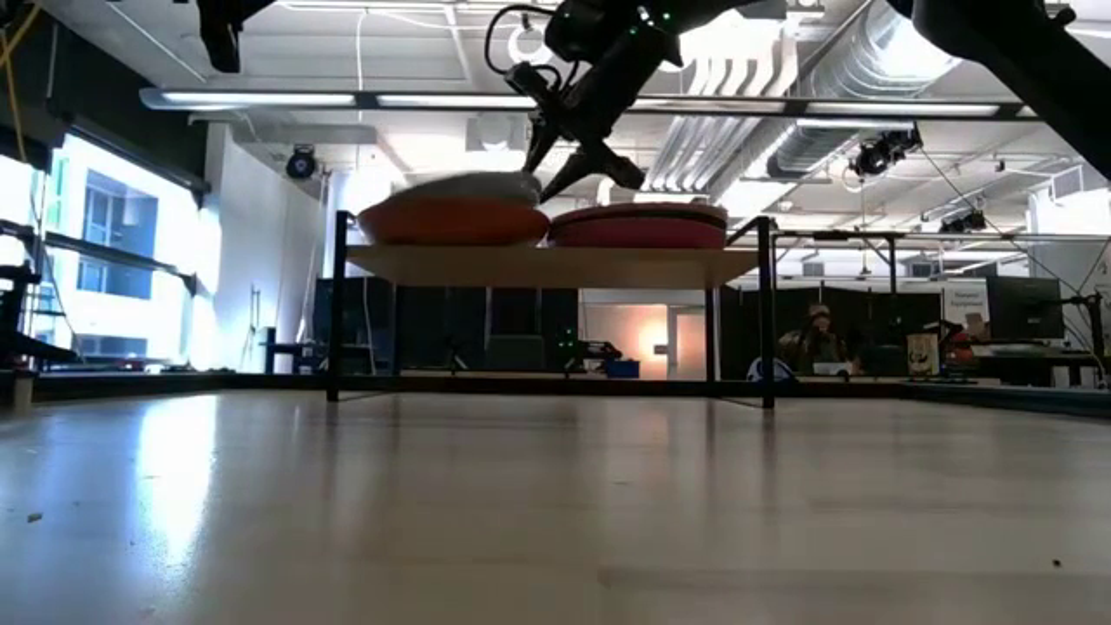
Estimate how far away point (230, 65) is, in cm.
46.6
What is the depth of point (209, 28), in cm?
44.9
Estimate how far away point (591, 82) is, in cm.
58.7
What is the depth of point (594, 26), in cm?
60.2
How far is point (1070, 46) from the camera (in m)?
0.416
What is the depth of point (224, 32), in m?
0.467
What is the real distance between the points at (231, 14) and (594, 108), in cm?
32.7
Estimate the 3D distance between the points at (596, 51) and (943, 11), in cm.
31.7
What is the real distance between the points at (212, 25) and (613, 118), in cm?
36.5
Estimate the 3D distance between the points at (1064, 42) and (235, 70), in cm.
64.5
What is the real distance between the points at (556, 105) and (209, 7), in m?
0.302
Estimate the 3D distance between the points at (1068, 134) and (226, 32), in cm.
67.2
